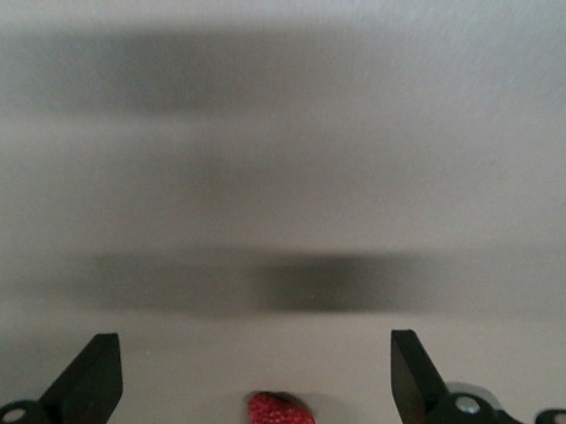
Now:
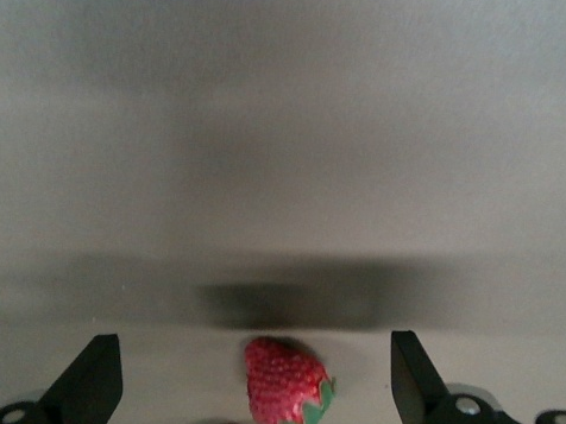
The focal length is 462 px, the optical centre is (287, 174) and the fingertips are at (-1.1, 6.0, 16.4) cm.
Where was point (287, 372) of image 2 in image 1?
[283, 423]
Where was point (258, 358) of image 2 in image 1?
[259, 411]
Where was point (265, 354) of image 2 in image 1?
[265, 408]
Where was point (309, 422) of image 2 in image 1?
out of view
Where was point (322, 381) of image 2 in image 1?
out of view
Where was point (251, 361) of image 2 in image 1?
[253, 414]
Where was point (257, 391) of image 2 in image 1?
out of view
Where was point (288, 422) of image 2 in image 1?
out of view
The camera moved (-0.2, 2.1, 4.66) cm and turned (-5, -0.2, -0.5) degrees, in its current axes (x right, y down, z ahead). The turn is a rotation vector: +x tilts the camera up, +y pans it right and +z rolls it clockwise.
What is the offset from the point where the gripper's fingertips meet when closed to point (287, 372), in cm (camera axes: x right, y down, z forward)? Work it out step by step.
Match in image 1: (283, 423)
Lens distortion: small
Corrected for the turn = (283, 423) rotated by (5, 0.2, 0.5) degrees = (283, 373)
Shift in x = 283 - 287 = -4 px, too small to triangulate
Depth by eye: about 16.6 cm
Right of the camera = (x - centre x) * depth / focal length = (287 - 287) * 16.6 / 462 = 0.0 cm
Down from the camera = (y - centre y) * depth / focal length = (372 - 174) * 16.6 / 462 = 7.1 cm
From the fingertips = (right, down, depth) - fingertips = (0.0, 7.1, 16.6) - (-1.1, 6.0, 16.4) = (1.1, 1.1, 0.2) cm
Between the fingers? maybe
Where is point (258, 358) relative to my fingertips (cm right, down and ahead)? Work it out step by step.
Match in image 1: (259, 411)
Lens distortion: small
Corrected for the turn = (259, 411) rotated by (5, 0.2, 0.5) degrees = (260, 362)
Shift in y = 362 - 358 = 4 px, too small to triangulate
Depth by eye: about 17.3 cm
Right of the camera = (x - centre x) * depth / focal length = (258 - 287) * 17.3 / 462 = -1.1 cm
Down from the camera = (y - centre y) * depth / focal length = (358 - 174) * 17.3 / 462 = 6.9 cm
From the fingertips = (right, down, depth) - fingertips = (-1.1, 6.9, 17.3) - (-1.1, 6.0, 16.4) = (0.0, 0.9, 0.9) cm
Between the fingers? maybe
